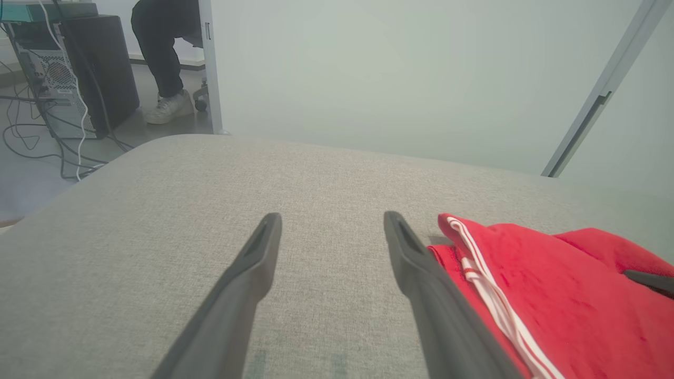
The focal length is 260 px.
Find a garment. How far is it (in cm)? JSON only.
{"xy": [579, 322], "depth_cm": 19.0}
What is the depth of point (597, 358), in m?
0.170
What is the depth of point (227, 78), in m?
0.641
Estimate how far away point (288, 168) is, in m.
0.346
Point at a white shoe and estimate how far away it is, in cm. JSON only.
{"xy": [174, 107], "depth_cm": 143.0}
